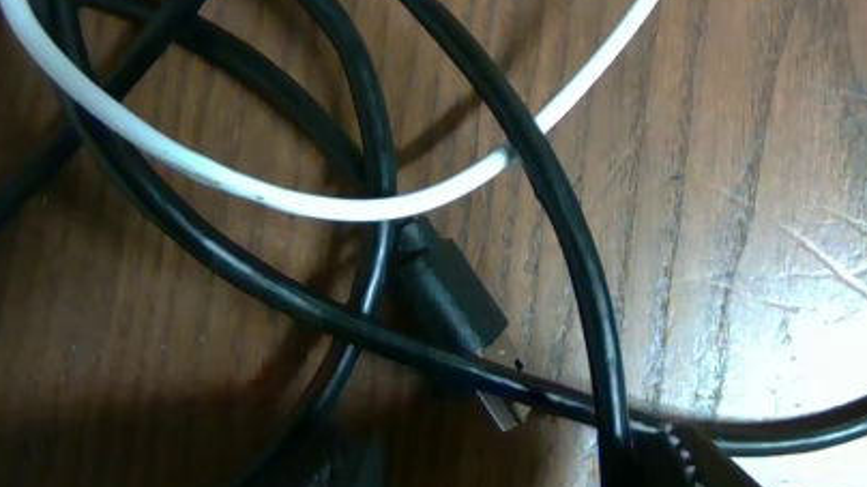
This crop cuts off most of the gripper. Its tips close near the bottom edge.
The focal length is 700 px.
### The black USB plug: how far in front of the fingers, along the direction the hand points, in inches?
0.7 in

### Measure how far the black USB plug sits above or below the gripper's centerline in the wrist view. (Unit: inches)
up by 0.4 in

